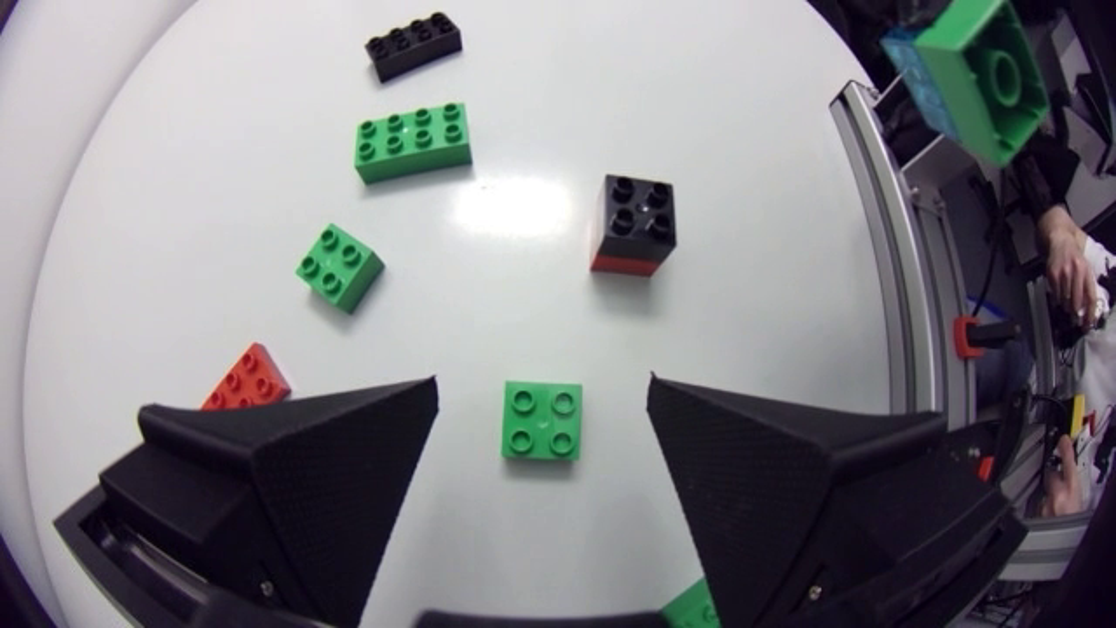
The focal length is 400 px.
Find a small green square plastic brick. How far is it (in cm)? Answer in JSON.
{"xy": [543, 421], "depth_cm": 15.4}
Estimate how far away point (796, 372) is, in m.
0.18
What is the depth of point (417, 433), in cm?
9.8
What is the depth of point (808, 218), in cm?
21.1
